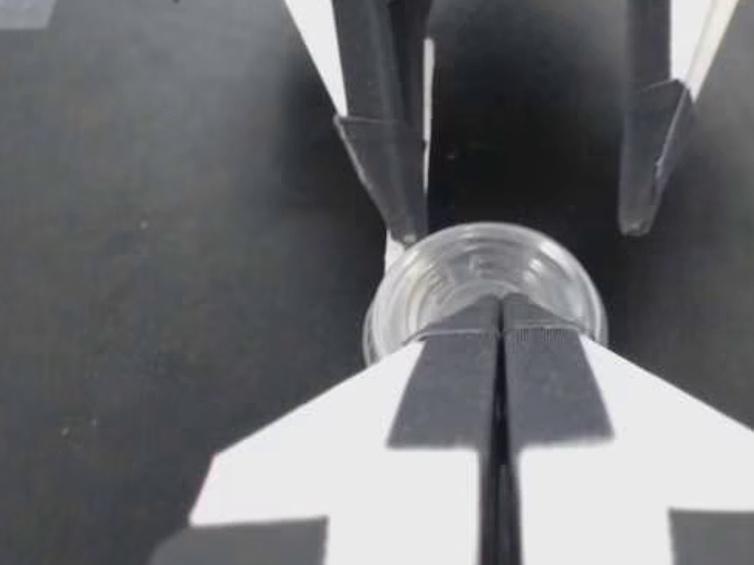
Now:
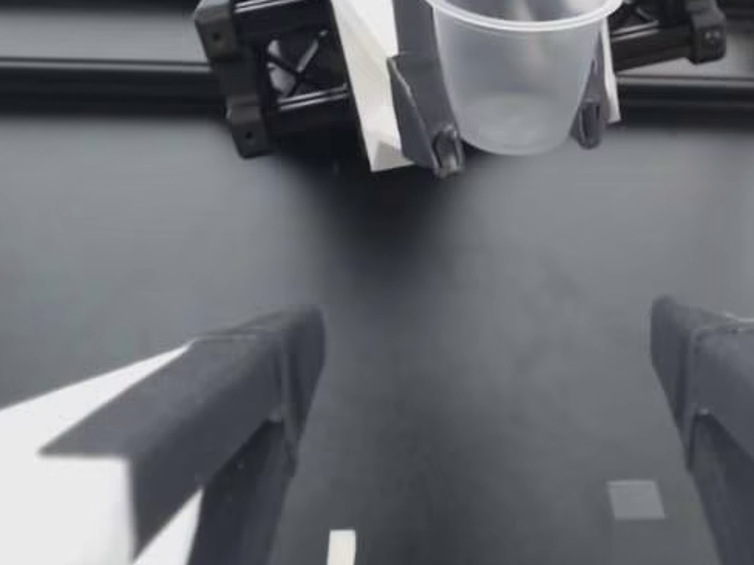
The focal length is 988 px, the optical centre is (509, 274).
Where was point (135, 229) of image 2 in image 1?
out of view
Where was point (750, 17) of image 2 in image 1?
out of view
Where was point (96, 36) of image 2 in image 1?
out of view
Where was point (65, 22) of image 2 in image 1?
out of view
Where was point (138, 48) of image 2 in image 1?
out of view
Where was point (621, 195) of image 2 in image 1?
out of view
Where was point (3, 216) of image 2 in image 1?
out of view
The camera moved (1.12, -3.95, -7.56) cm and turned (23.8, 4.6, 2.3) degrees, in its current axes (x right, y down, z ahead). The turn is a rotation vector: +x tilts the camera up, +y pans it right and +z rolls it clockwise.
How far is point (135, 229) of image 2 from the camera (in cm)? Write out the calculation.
Same point in image 1: out of view, so can't triangulate
Depth ≈ 47.6 cm
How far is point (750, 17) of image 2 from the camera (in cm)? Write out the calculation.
Same point in image 1: out of view, so can't triangulate
Depth ≈ 74.4 cm
